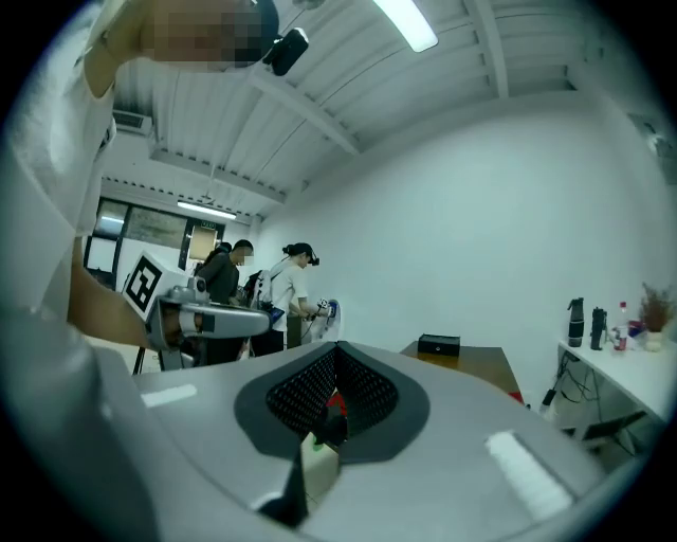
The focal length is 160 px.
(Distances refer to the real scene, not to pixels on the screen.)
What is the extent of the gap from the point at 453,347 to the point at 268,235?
11.406ft

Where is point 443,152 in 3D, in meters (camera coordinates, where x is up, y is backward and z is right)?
(0.925, -0.998, 0.847)

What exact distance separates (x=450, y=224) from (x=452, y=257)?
0.232 meters

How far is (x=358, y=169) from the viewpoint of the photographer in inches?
64.93

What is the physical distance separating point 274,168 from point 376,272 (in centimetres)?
225.4

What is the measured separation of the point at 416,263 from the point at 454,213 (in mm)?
448

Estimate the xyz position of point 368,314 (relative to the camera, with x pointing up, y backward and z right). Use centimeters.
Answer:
(-40.7, -130.4, 24.6)

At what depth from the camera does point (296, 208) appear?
251.2cm

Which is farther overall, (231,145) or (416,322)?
(231,145)

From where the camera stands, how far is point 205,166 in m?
1.856

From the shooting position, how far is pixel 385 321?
3.910ft

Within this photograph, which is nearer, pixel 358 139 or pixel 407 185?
pixel 407 185

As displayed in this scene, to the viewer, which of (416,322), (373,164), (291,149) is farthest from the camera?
(291,149)

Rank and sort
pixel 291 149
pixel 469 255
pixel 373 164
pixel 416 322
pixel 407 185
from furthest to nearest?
pixel 291 149 > pixel 373 164 > pixel 407 185 > pixel 416 322 > pixel 469 255

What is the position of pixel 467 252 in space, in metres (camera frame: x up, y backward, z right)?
(0.092, -0.867, 0.821)

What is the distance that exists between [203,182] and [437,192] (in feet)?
12.200

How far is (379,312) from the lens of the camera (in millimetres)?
1243

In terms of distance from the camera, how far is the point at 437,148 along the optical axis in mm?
1036

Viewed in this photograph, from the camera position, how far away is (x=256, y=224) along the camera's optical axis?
3764 mm

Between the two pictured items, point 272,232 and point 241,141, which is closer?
point 241,141

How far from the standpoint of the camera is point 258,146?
1716 millimetres

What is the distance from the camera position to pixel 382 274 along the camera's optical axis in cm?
128.0

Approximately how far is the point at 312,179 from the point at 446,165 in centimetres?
194.7
